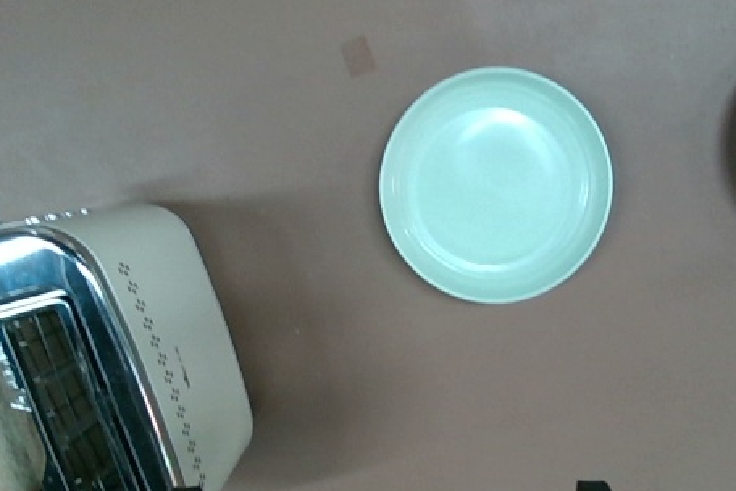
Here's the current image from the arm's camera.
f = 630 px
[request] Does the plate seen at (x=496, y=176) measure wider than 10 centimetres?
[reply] yep
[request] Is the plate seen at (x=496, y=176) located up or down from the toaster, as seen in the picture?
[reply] up
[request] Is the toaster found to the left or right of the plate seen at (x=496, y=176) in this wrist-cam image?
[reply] left
